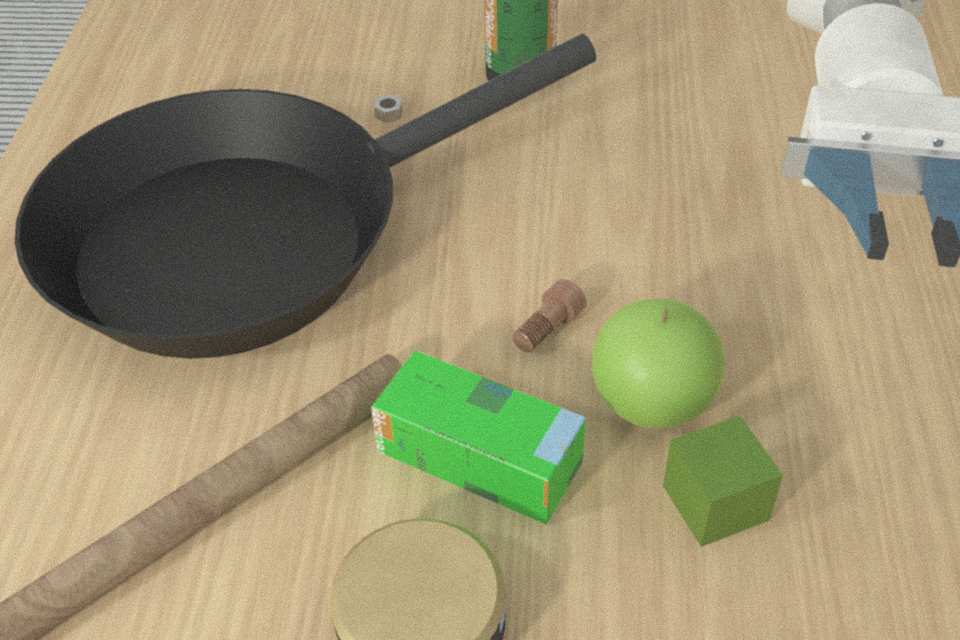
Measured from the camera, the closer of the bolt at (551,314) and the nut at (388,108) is the bolt.
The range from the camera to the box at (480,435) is 60.1 cm.
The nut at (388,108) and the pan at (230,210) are 15.6 cm apart.
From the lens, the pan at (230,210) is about 78.5 cm away.
